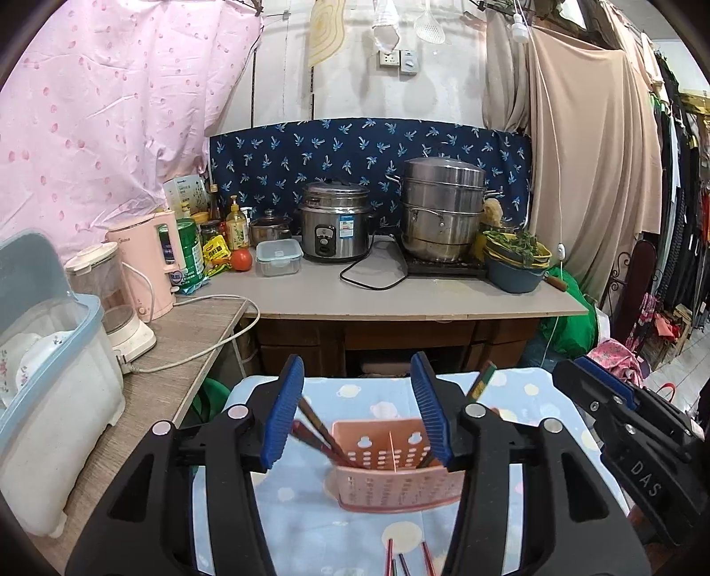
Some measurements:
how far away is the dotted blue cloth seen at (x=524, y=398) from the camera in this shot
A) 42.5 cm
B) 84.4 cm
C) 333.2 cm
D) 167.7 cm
A)
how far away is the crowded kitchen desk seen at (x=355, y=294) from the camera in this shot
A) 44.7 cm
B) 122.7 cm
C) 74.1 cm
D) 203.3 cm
C)
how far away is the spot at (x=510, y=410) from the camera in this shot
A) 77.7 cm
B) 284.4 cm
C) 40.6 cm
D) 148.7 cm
C)
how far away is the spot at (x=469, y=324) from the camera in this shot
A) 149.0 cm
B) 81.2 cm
B)
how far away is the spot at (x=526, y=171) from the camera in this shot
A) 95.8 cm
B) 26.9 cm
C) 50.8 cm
A)
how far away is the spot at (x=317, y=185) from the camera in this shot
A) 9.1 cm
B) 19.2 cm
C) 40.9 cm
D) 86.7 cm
D)
